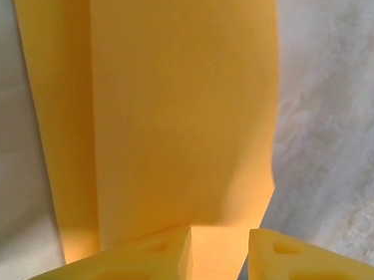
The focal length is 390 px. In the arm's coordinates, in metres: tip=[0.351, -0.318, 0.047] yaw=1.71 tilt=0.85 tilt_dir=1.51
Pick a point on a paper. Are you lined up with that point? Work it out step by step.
Paper: at (175, 60)
Where the gripper would land if it went straight down: (174, 209)
Gap right in the image ≈ 0.009 m
Gap up in the image ≈ 0.039 m
Image right, in the arm's axes = (cos(yaw), sin(yaw)) = (cos(1.71), sin(1.71)) = (-0.139, 0.990)
Image up, in the arm's axes = (-sin(yaw), cos(yaw)) = (-0.990, -0.139)
Move = gap right × image right + gap up × image up = 0.009 × (-0.139, 0.990) + 0.039 × (-0.990, -0.139) = (-0.040, 0.003) m
New position = tip + move = (0.351, -0.318) + (-0.040, 0.003) = (0.311, -0.315) m
Distance to move = √((-0.040)² + 0.003²) = 0.040 m
Lined up (within 0.02 m)? 0.040 ≥ 0.02, so no
